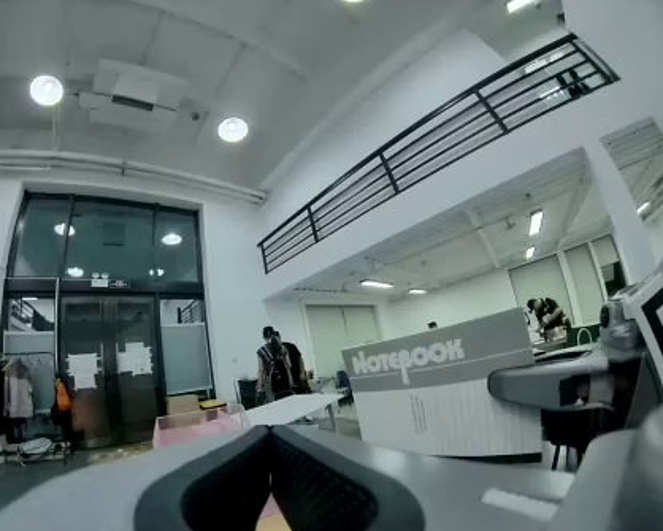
The depth at the spot at pixel 368,143 is 3.76 m.
Out of the spot at pixel 402,140 and the spot at pixel 206,229, the one further from the camera is the spot at pixel 206,229.
The distance from the spot at pixel 129,214 to the spot at pixel 402,140 is 4.79 m.
Going straight from the spot at pixel 67,303 to the spot at pixel 132,186 covers 2.46 m.
